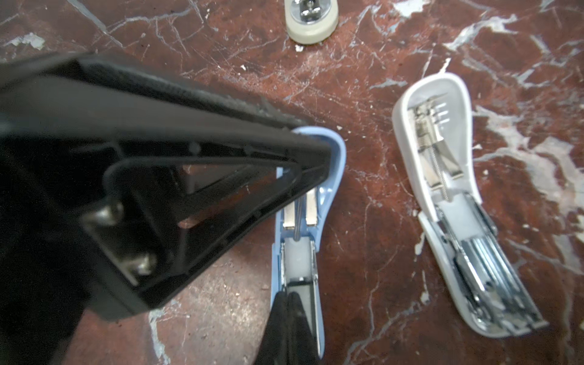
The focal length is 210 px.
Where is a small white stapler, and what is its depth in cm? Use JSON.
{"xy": [432, 116], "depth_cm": 9.0}
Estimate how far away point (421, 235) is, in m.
0.111
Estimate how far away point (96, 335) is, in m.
0.131
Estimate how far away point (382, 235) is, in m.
0.114
